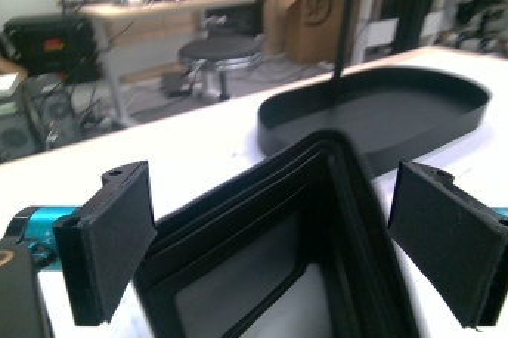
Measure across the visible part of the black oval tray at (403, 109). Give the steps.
Physical span ≈ 23.8 cm
Edges: (259, 121), (479, 121)
Span in pixels = 479 − 259 = 220 px
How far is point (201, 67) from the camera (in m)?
1.090
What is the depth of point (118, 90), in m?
1.675
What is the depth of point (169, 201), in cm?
27.3
